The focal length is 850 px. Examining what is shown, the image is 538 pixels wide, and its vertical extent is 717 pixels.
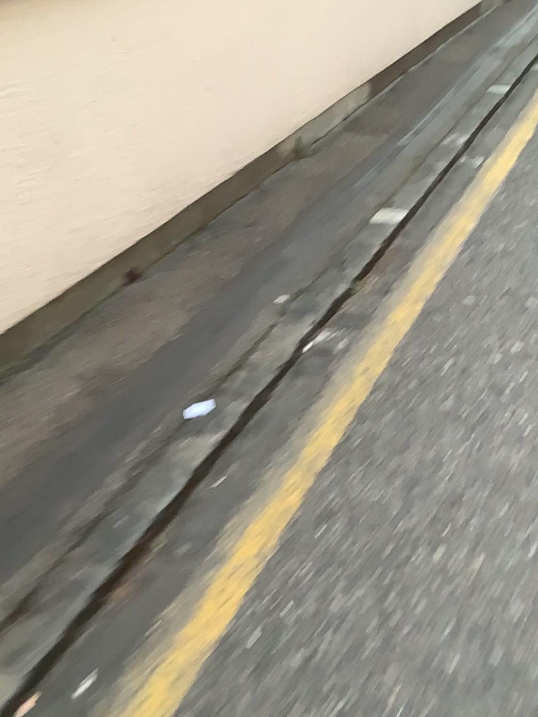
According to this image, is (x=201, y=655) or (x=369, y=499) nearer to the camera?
(x=201, y=655)

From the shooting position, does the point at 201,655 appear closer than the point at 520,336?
Yes

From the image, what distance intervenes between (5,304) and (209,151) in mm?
1319

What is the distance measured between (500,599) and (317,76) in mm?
3431

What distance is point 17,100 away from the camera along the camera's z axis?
239cm

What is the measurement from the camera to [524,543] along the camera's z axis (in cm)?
176

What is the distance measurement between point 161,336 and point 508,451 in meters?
1.15

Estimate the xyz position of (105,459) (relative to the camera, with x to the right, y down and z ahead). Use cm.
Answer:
(-41, 25, 212)

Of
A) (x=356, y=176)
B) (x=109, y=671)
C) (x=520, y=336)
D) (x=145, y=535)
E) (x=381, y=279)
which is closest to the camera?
(x=109, y=671)

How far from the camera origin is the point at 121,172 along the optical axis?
2898mm

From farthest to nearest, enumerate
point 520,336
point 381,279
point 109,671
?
1. point 381,279
2. point 520,336
3. point 109,671

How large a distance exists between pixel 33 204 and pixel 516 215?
6.47 ft

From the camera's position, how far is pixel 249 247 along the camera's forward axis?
3.25m

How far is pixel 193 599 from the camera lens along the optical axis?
1.73m

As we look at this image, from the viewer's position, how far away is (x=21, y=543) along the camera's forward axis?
6.14ft

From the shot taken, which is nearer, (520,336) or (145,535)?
(145,535)

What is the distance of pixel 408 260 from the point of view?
3.18 meters

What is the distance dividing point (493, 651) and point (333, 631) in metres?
0.29

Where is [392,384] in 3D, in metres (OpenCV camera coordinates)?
(0.35, 0.07, 2.38)

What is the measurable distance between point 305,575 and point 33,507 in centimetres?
66

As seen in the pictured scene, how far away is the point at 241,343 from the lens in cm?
262

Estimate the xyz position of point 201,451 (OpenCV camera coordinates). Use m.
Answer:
(-0.17, 0.23, 2.14)

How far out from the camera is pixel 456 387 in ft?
7.61
